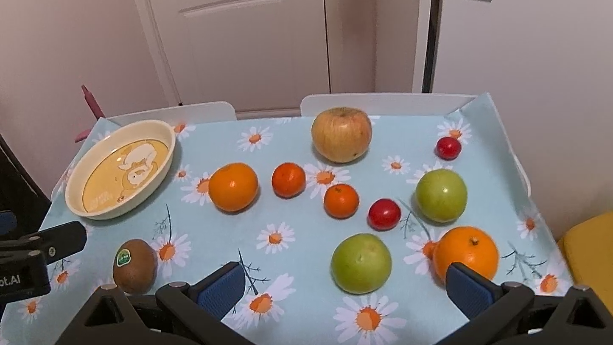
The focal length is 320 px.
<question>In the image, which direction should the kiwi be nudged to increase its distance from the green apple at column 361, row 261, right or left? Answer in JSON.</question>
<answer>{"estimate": "left"}</answer>
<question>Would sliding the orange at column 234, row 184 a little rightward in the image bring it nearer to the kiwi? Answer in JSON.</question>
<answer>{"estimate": "no"}</answer>
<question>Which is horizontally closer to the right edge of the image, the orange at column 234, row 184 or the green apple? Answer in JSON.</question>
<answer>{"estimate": "the green apple"}</answer>
